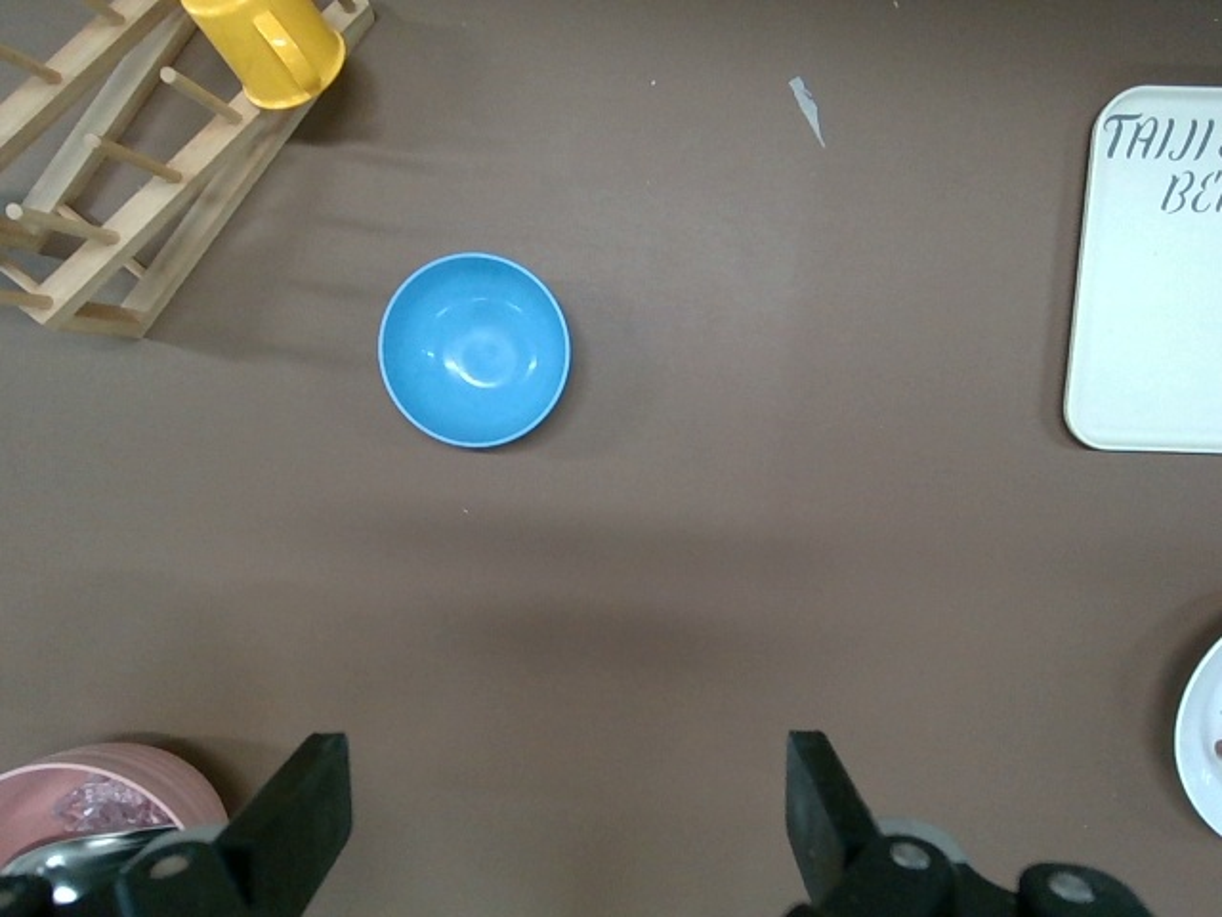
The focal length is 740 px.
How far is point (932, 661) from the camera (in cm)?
58.9
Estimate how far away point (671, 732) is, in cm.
59.9
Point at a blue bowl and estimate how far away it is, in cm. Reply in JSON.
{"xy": [472, 342], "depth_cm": 55.2}
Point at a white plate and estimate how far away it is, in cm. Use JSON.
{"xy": [1142, 386], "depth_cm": 56.0}
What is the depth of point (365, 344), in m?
0.565
